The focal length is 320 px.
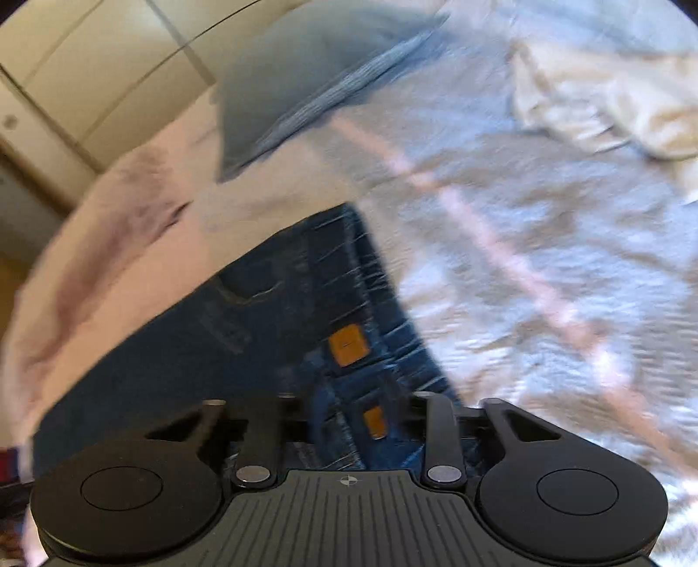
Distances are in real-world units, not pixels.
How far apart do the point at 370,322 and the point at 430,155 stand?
208mm

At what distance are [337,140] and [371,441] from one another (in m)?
0.370

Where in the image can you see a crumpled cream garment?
[602, 100]

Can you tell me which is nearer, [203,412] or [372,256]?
[203,412]

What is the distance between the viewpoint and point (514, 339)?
0.665 feet

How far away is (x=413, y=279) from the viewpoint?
0.830ft

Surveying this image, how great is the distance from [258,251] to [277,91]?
28.6 cm

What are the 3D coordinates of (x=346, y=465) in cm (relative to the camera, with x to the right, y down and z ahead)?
(-0.3, 10.5, 19.3)

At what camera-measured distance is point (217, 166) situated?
1.589 ft

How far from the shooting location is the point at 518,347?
200mm

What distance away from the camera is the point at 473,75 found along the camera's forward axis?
34.5 centimetres

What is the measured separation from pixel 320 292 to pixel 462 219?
0.139m

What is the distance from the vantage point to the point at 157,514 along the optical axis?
0.041 metres

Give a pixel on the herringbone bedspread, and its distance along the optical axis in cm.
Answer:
(524, 262), 23.0 cm

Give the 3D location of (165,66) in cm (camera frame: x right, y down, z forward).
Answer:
(-105.1, -134.5, 125.3)

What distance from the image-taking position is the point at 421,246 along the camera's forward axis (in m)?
0.266

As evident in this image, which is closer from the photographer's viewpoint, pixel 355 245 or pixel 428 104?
pixel 355 245

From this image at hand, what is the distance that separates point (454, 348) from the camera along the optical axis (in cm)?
21.6

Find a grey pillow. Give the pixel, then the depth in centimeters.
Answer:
[297,79], 41.2 centimeters
